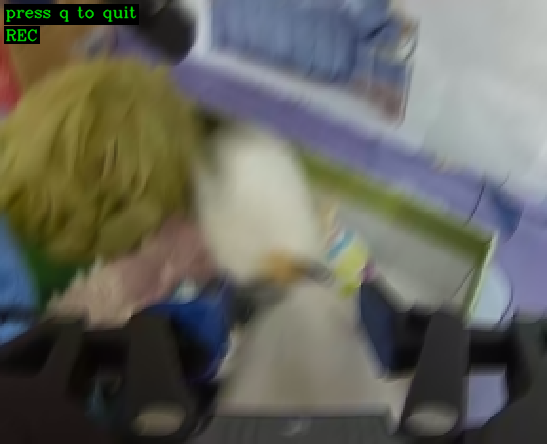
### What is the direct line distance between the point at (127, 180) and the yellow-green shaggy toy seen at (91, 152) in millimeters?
21

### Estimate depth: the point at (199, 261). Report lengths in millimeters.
215

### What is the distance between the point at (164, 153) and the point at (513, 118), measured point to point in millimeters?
213

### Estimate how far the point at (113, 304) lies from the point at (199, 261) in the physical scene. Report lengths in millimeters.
45

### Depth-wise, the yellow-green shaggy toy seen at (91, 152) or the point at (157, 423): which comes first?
point at (157, 423)

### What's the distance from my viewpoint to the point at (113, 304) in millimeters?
198

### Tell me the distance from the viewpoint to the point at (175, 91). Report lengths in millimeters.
227

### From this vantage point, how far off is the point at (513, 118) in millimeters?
264

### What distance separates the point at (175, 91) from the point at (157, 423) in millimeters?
196

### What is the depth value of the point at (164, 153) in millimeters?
212

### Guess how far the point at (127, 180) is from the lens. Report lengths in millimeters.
202

